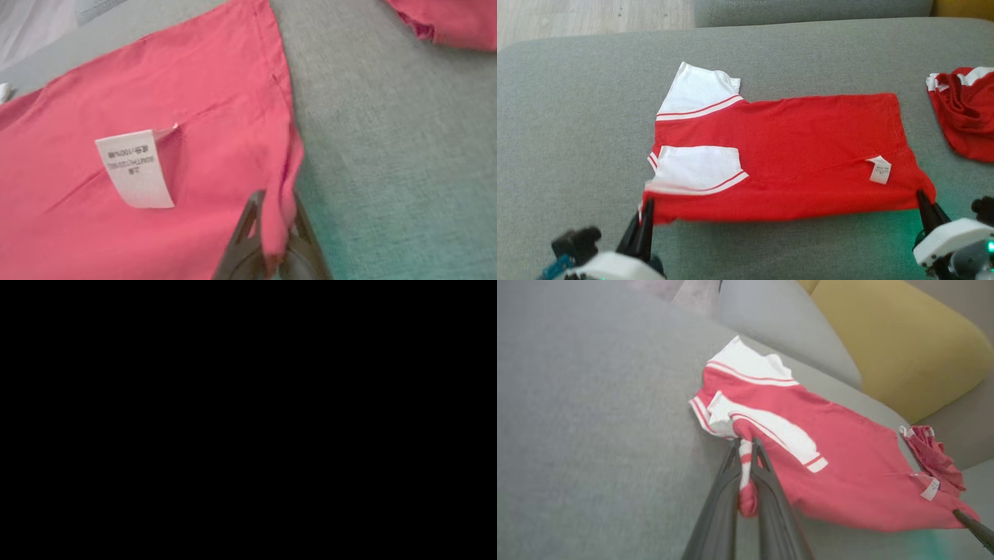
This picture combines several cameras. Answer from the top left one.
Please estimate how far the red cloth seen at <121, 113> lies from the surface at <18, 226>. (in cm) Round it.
About 10 cm apart.

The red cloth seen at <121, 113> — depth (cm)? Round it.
Somewhere near 22 cm.

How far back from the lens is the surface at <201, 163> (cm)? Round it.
Depth: 16 cm.

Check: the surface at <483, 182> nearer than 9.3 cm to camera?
no

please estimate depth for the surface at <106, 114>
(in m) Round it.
Approximately 0.22 m.

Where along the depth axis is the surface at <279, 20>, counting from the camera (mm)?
The surface at <279, 20> sits about 219 mm away.

